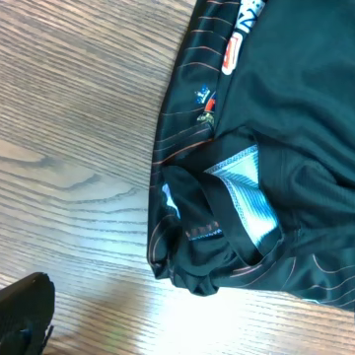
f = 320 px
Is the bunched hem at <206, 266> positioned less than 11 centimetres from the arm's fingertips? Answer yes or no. No.
